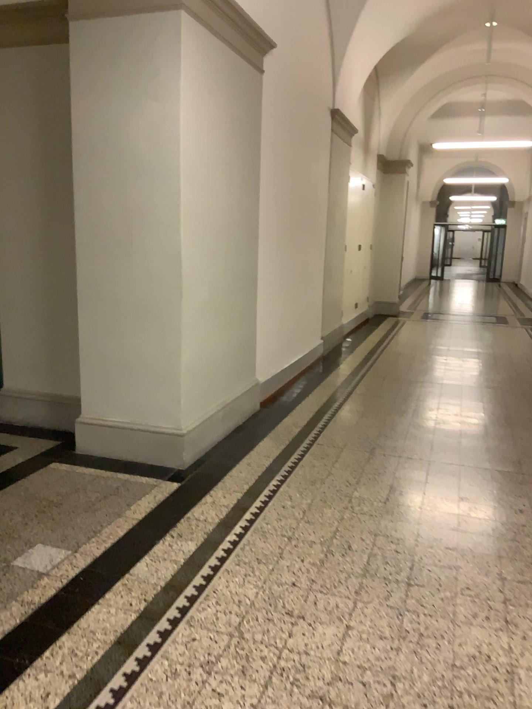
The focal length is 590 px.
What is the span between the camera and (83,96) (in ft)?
12.0

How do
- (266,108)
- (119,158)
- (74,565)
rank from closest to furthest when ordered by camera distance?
(74,565), (119,158), (266,108)

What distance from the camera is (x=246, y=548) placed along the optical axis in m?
2.92

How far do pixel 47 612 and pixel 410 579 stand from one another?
1570 mm

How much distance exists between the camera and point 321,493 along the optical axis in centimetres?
360

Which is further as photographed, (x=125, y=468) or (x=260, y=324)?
(x=260, y=324)

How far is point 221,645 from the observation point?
2221 mm

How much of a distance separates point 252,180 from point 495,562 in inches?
124

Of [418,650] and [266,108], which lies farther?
[266,108]

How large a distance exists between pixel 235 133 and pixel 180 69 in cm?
92

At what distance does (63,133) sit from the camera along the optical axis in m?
4.20

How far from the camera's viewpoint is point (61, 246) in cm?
439

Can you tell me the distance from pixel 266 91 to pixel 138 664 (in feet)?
13.2

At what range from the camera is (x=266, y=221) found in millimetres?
4793

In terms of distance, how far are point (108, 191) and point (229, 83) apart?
3.99ft

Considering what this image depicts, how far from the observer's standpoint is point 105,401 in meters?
3.99

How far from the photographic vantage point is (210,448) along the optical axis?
4246 millimetres

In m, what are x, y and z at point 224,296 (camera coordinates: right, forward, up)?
(-0.30, 4.35, 0.37)

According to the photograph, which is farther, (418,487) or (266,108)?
(266,108)

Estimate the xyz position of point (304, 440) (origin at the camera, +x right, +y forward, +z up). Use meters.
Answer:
(0.30, 4.50, -0.71)

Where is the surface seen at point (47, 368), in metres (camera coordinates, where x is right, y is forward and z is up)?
(-1.69, 4.62, -0.17)

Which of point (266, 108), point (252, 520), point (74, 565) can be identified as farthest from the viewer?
point (266, 108)

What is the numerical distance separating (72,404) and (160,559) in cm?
212
